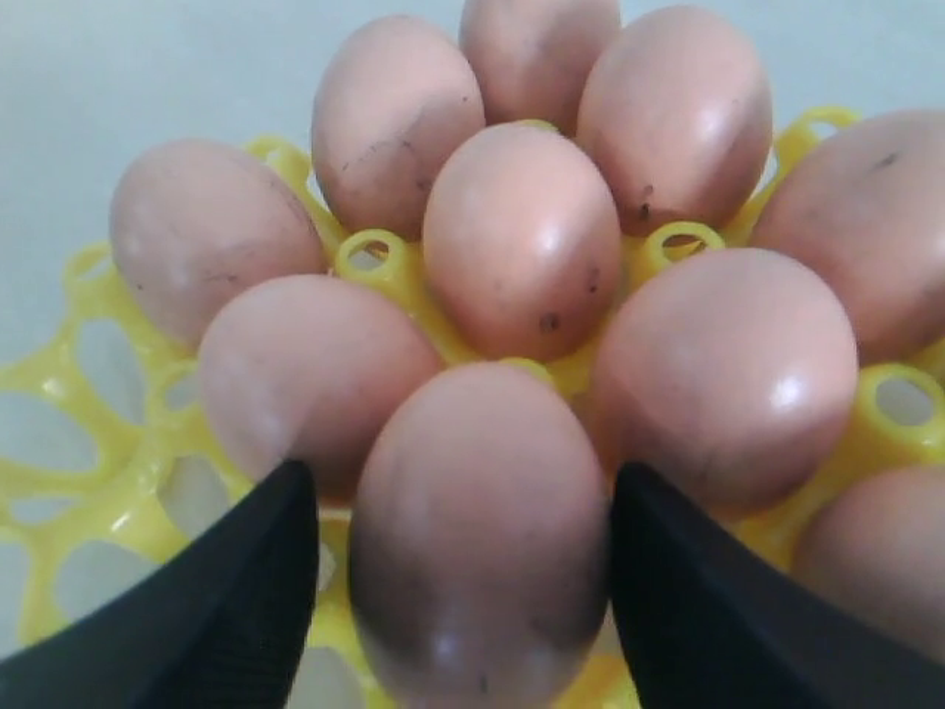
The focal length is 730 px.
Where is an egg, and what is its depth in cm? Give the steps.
Pixel: (482, 569)
Opposite edges: (350, 536), (607, 536)
Size in pixels = 607 - 350 = 257 px
Physical size ~ 3.6 cm
Distance from the camera = focal length * physical size / size in pixels = 730 * 3.6 / 257 = 10.2 cm
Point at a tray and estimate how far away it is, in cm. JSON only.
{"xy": [89, 370], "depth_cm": 20.6}
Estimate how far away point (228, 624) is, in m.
0.075
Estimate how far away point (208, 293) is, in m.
0.149
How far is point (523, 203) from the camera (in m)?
0.136
